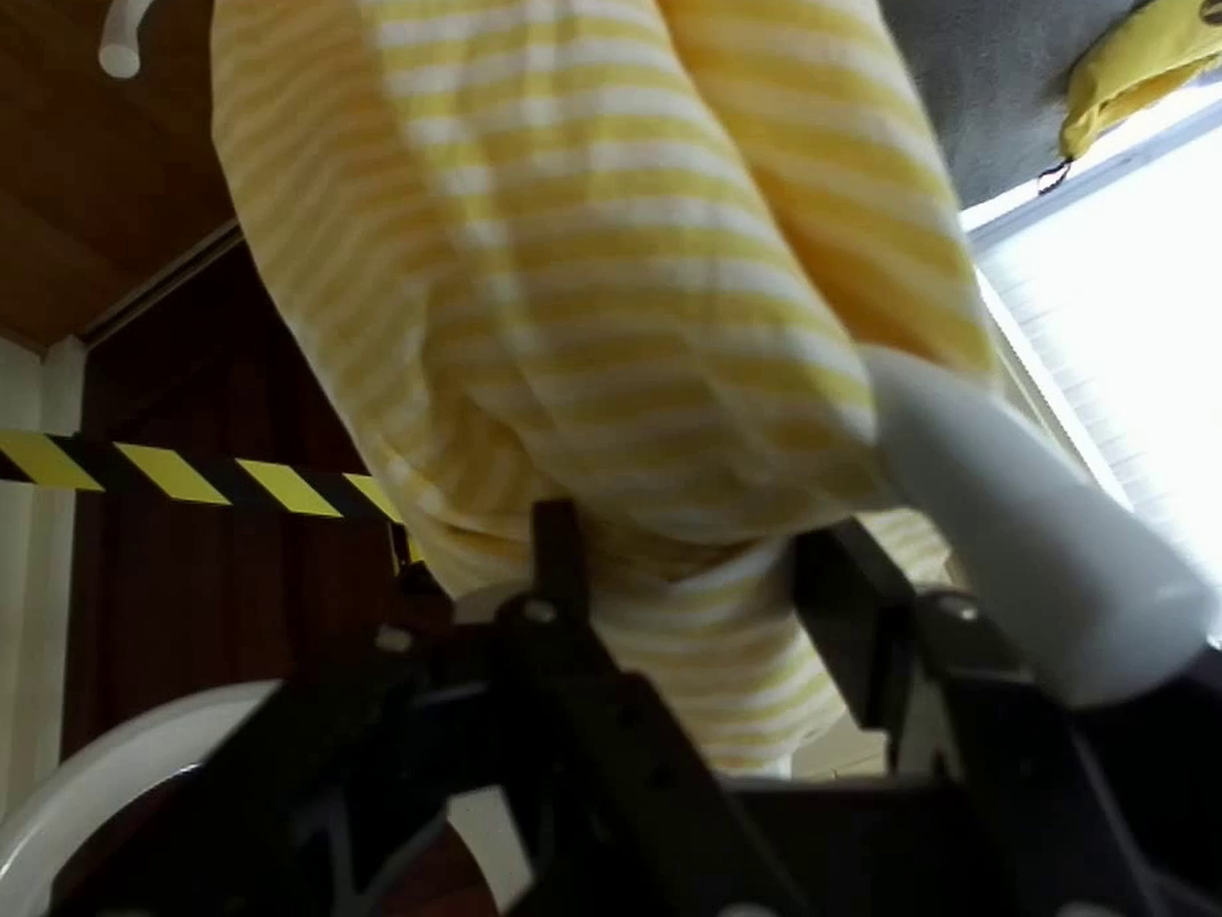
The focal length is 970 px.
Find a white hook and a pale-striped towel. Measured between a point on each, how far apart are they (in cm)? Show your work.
White hook: at (1042, 533), depth ≈ 9.8 cm
Pale-striped towel: at (590, 227), depth ≈ 13.4 cm
Difference across the image ≈ 5.8 cm
Depth difference = 13.4 − 9.8 = 3.6 cm
Total distance = √(difference across the image² + depth difference²) = √(5.8² + 3.6²) = 6.8 cm
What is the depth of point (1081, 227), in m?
0.98
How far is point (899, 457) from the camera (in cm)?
11.6
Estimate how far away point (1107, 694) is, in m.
0.09
